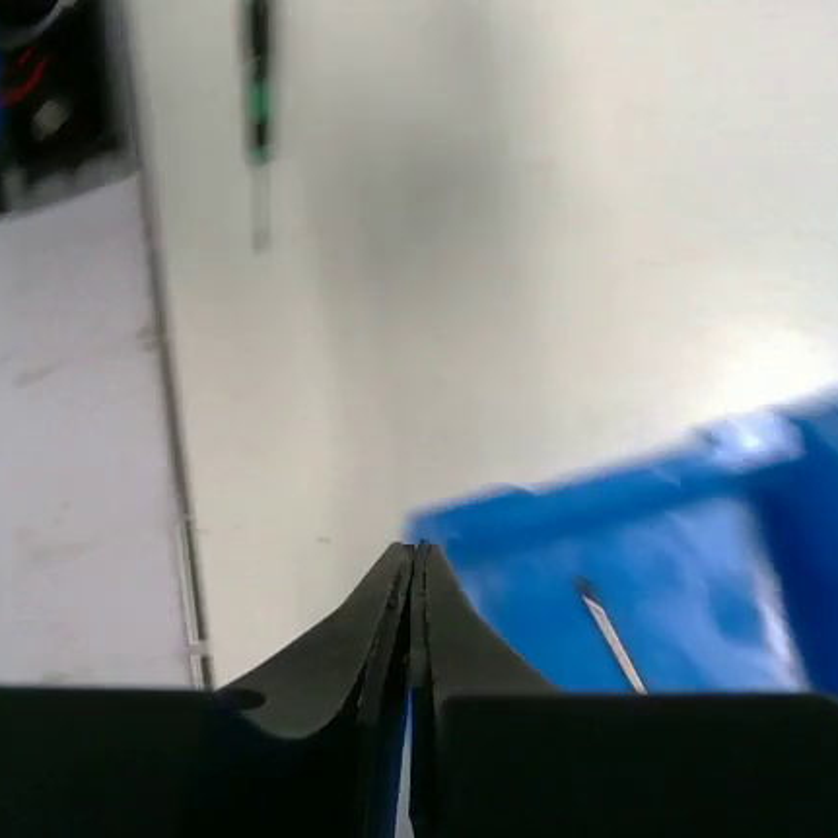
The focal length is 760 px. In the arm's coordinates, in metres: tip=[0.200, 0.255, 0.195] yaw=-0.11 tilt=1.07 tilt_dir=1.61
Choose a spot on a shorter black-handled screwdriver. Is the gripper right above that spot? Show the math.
Shorter black-handled screwdriver: pixel (259, 105)
Going straight down, the gripper lands at: (539, 584)
Error right in the picture ≈ -0.142 m
Error up in the picture ≈ 0.243 m
Picture right, in the arm's axes = (cos(yaw), sin(yaw)) = (cos(-0.11), sin(-0.11)) = (0.994, -0.110)
Picture up, in the arm's axes = (-sin(yaw), cos(yaw)) = (0.110, 0.994)
Move = error right · picture right + error up · picture up = -0.142 · (0.994, -0.110) + 0.243 · (0.110, 0.994) = (-0.114, 0.257) m
Goal = tip + move = (0.200, 0.255) + (-0.114, 0.257) = (0.086, 0.512) m
Distance to move = √((-0.114)² + 0.257²) = 0.281 m
Lined up (within 0.02 m)? 0.281 ≥ 0.02, so no
